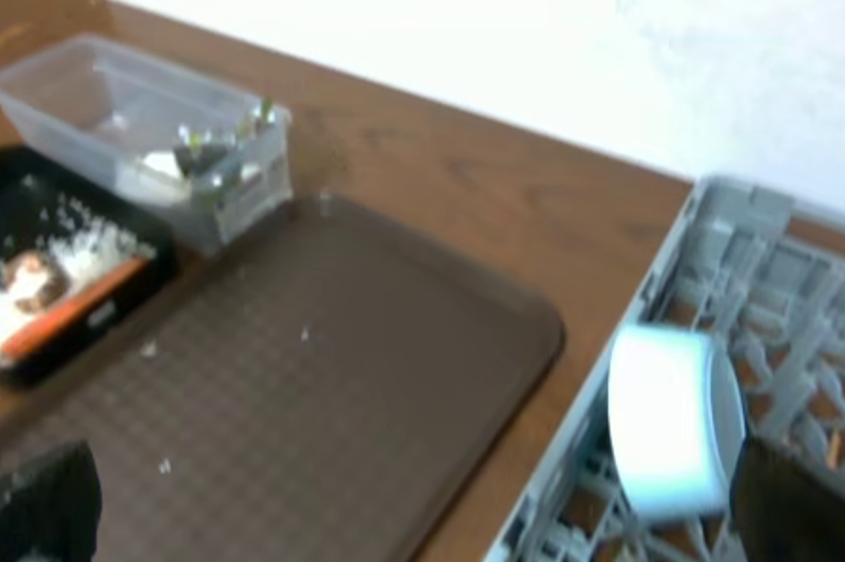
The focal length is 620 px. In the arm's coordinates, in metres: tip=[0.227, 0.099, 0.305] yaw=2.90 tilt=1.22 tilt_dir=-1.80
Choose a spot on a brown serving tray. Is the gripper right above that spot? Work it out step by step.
Brown serving tray: pixel (294, 403)
Spot straight below the gripper: below the image
Error right in the image ≈ -0.107 m
Error up in the image ≈ 0.214 m
Image right, in the arm's axes = (cos(yaw), sin(yaw)) = (cos(2.90), sin(2.90)) = (-0.971, 0.239)
Image up, in the arm's axes = (-sin(yaw), cos(yaw)) = (-0.239, -0.971)
Move = error right × image right + error up × image up = -0.107 × (-0.971, 0.239) + 0.214 × (-0.239, -0.971) = (0.053, -0.233) m
New position = tip + move = (0.227, 0.099) + (0.053, -0.233) = (0.280, -0.134) m
Length of the move = √(0.053² + (-0.233)²) = 0.239 m
Lined up (within 0.02 m)? 0.239 ≥ 0.02, so no
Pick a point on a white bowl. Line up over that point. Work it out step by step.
White bowl: pixel (677, 419)
Spot straight below the gripper: below the image
Error right in the image ≈ 0.126 m
Error up in the image ≈ 0.129 m
Image right, in the arm's axes = (cos(yaw), sin(yaw)) = (cos(2.90), sin(2.90)) = (-0.971, 0.239)
Image up, in the arm's axes = (-sin(yaw), cos(yaw)) = (-0.239, -0.971)
Move = error right × image right + error up × image up = 0.126 × (-0.971, 0.239) + 0.129 × (-0.239, -0.971) = (-0.153, -0.095) m
New position = tip + move = (0.227, 0.099) + (-0.153, -0.095) = (0.074, 0.004) m
Length of the move = √((-0.153)² + (-0.095)²) = 0.180 m
Already lined up (within 0.02 m)? 0.180 ≥ 0.02, so no
